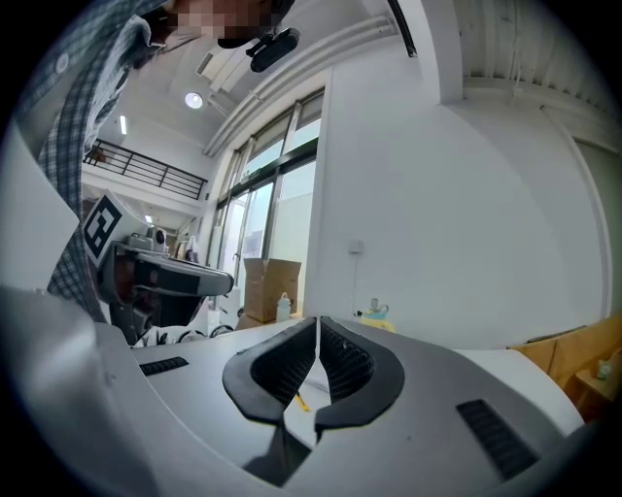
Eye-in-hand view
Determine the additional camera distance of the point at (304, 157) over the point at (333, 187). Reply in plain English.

Along the optical axis, the point at (304, 157) lies beyond the point at (333, 187) by 28.1 inches.

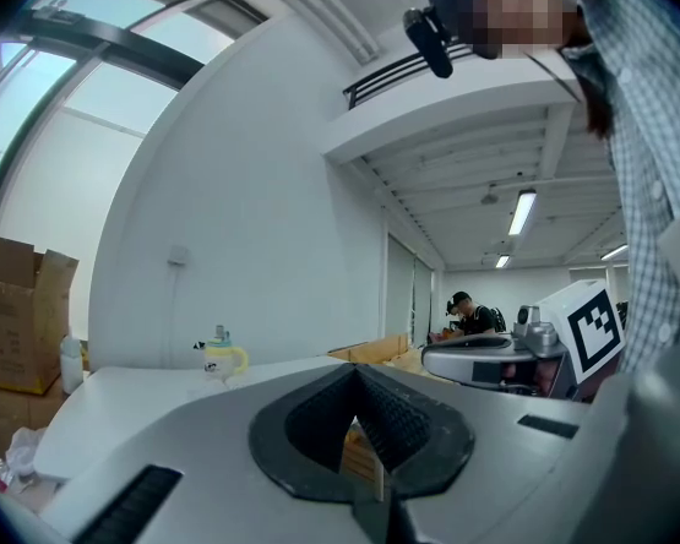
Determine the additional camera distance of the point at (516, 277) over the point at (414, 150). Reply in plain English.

Along the optical axis, the point at (516, 277) lies beyond the point at (414, 150) by 75.7 inches.

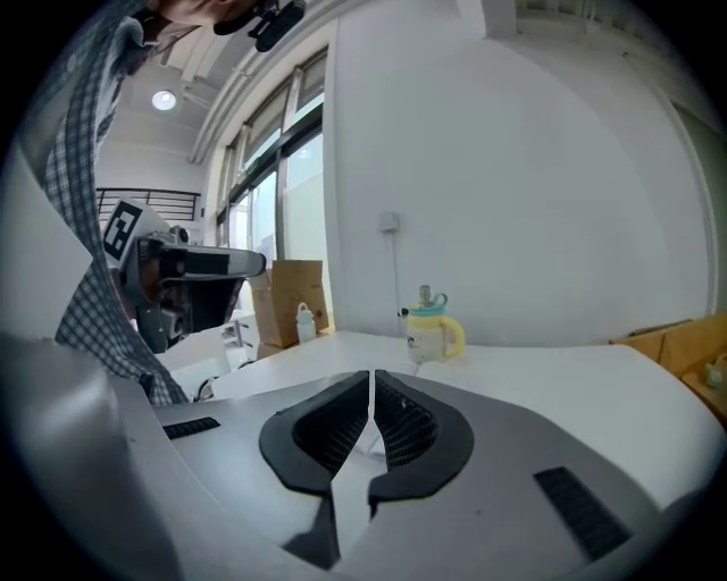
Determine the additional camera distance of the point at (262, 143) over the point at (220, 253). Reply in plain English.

Along the optical axis, the point at (262, 143) lies beyond the point at (220, 253) by 70.2 inches.

